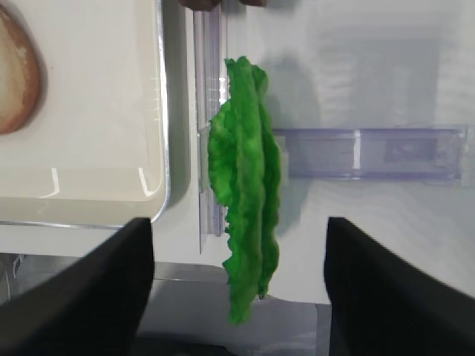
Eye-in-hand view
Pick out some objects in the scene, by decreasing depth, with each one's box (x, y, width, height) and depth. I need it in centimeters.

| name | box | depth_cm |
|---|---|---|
| white plastic tray | [0, 0, 170, 226] | 25.5 |
| brown bread bun | [0, 5, 40, 129] | 23.2 |

